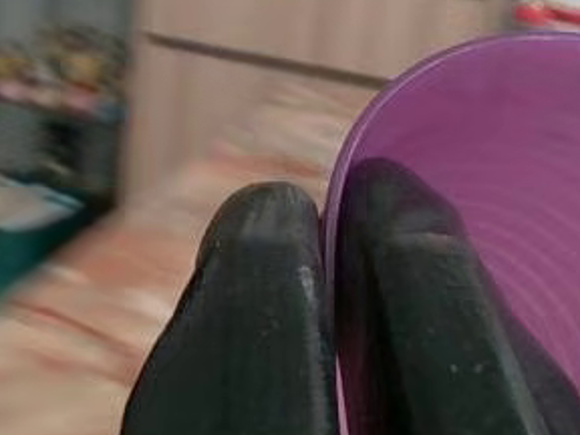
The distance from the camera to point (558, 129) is 13.1cm.
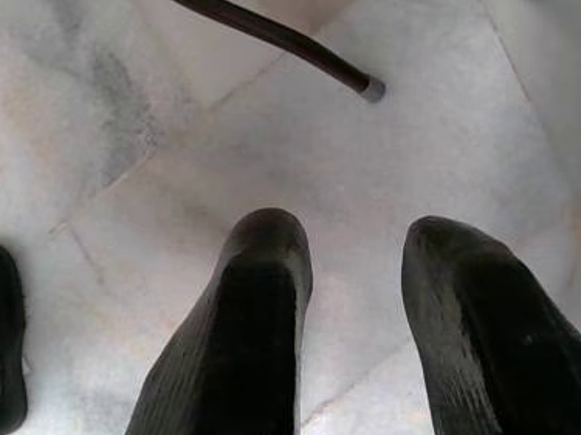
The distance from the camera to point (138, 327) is 66.6cm.
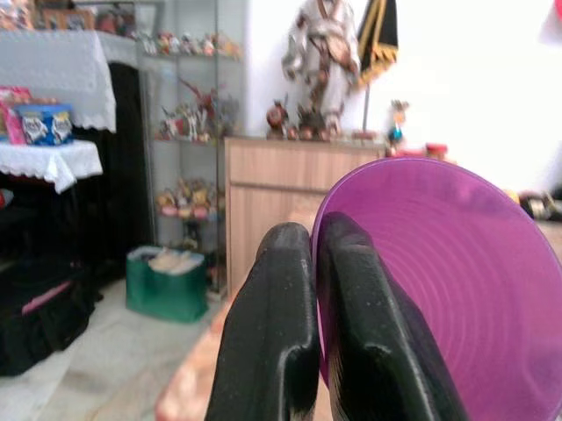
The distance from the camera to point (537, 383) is 9.9cm.
